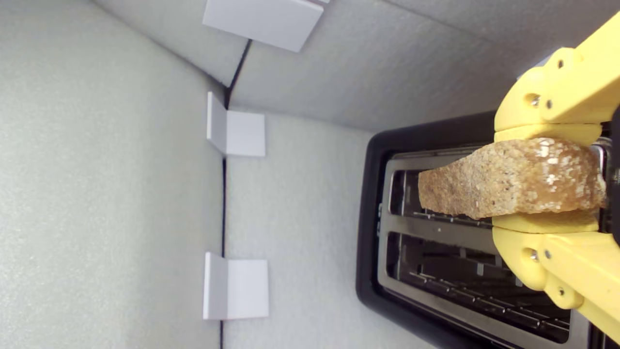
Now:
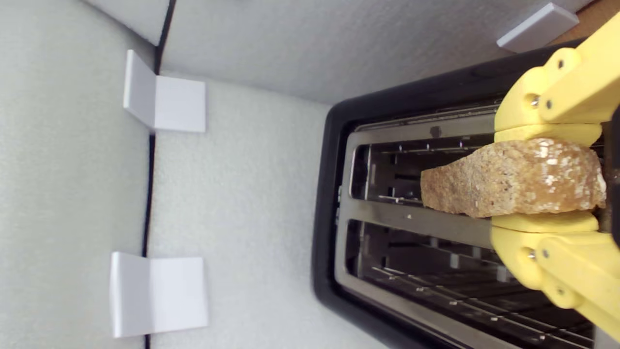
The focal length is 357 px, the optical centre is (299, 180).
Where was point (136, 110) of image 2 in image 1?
[215, 140]
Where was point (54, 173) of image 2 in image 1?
[167, 192]
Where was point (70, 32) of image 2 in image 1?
[171, 83]
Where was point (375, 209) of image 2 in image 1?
[410, 223]
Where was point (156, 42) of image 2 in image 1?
[228, 85]
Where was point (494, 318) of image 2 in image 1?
[503, 310]
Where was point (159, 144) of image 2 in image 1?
[229, 167]
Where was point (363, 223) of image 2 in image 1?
[401, 235]
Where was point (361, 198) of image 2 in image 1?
[398, 214]
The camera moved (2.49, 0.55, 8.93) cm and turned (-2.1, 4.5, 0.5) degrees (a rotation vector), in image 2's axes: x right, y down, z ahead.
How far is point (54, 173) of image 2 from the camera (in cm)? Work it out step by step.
In image 1: (167, 192)
Lens distortion: small
With the camera's turn undone = (167, 192) rotated by (2.1, -4.5, -0.5) degrees = (134, 180)
Shift in x = 134 - 54 = 80 px
Pixels from centre = 134 - 299 = -165 px
Depth = (focal length * move right - pixels from centre * move ahead) / shift = (357 * 2.49 - (-165) * 8.93) / 80 = (888.93 - (-1473.45)) / 80 = 2362.38 / 80 = 29.5 cm
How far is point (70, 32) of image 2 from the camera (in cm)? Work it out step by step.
In image 1: (171, 83)
Lens distortion: small
With the camera's turn undone = (171, 83) rotated by (2.1, -4.5, -0.5) degrees = (136, 67)
Shift in x = 136 - 70 = 66 px
Pixels from centre = 136 - 299 = -163 px
Depth = (focal length * move right - pixels from centre * move ahead) / shift = (357 * 2.49 - (-163) * 8.93) / 66 = (888.93 - (-1455.59)) / 66 = 2344.52 / 66 = 35.5 cm
